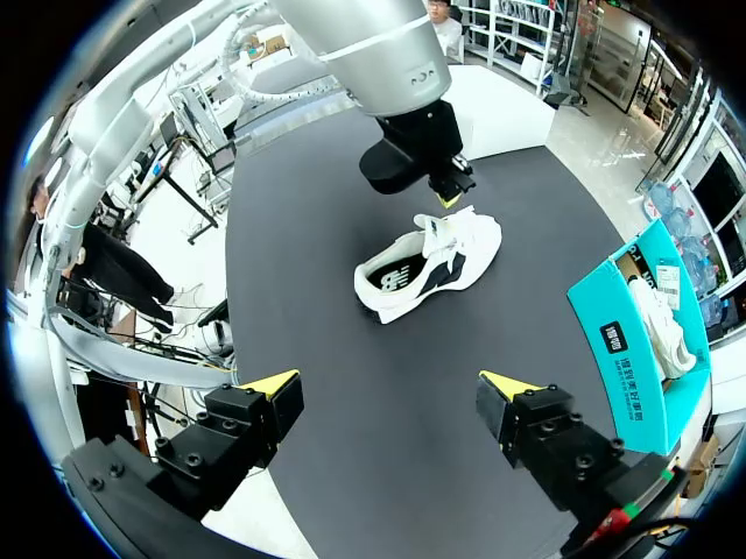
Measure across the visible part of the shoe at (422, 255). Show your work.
Physical size: about 12.5 cm
Endpoints: (405, 234), (452, 289)
Size in pixels = sqrt((452 - 405)^2 + (289 - 234)^2) = 72 px
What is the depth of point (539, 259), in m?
0.44
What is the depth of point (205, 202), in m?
1.68
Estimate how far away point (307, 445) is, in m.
0.36
